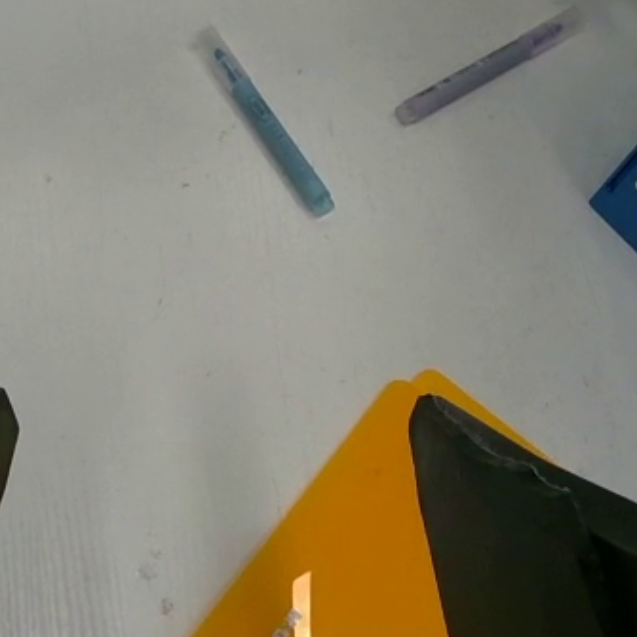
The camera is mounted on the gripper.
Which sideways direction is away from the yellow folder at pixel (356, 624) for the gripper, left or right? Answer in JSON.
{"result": "left"}
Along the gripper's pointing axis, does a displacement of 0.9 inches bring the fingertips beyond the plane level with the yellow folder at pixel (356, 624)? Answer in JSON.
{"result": true}
